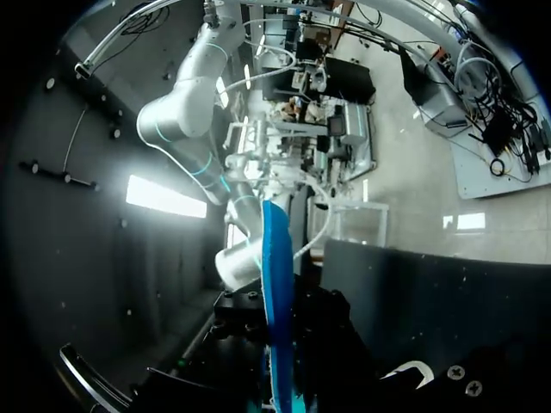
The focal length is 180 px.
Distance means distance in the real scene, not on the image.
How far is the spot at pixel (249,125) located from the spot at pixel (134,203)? ~1.51m
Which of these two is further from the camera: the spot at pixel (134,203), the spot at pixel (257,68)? That's the spot at pixel (257,68).
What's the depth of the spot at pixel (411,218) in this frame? The depth is 1.02m.
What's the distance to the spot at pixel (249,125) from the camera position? I'd estimate 1.81m.
